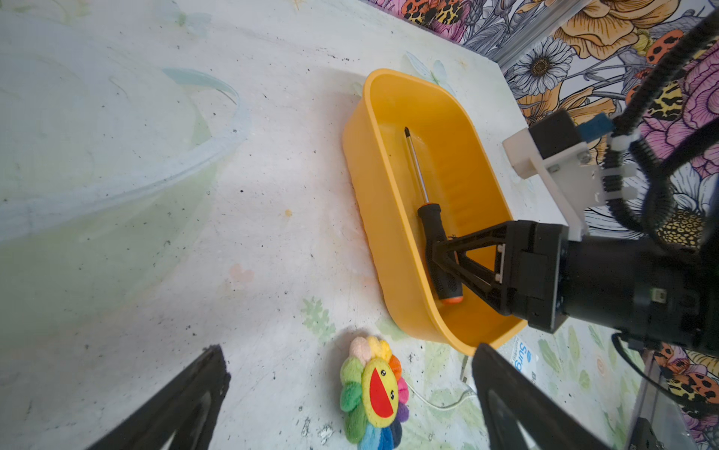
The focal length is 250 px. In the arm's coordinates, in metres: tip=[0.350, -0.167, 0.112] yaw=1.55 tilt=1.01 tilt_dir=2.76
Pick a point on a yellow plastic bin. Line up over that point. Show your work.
Yellow plastic bin: at (383, 203)
Going straight down, the gripper lands at: (276, 356)
Gap right in the picture ≈ 0.063 m
Gap up in the picture ≈ 0.106 m
Picture right, in the arm's axes = (cos(yaw), sin(yaw)) = (cos(1.55), sin(1.55)) = (0.021, 1.000)
Picture up, in the arm's axes = (-sin(yaw), cos(yaw)) = (-1.000, 0.021)
Move = gap right × picture right + gap up × picture up = 0.063 × (0.021, 1.000) + 0.106 × (-1.000, 0.021) = (-0.105, 0.065) m
New position = tip + move = (0.350, -0.167) + (-0.105, 0.065) = (0.245, -0.102) m
Length of the move = √((-0.105)² + 0.065²) = 0.123 m
Lined up before the move (within 0.02 m)? 0.123 ≥ 0.02, so no
